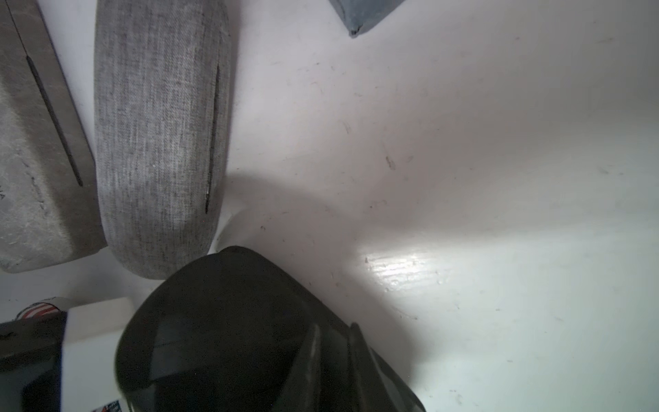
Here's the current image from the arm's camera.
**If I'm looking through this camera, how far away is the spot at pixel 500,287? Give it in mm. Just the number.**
134

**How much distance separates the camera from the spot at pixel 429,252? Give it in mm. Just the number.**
137

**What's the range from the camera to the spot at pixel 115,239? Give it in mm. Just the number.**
132

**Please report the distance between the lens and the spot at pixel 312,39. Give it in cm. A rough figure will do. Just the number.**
12

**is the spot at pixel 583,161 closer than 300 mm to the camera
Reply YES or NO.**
YES

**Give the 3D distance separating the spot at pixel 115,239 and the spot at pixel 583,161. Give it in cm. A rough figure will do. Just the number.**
25

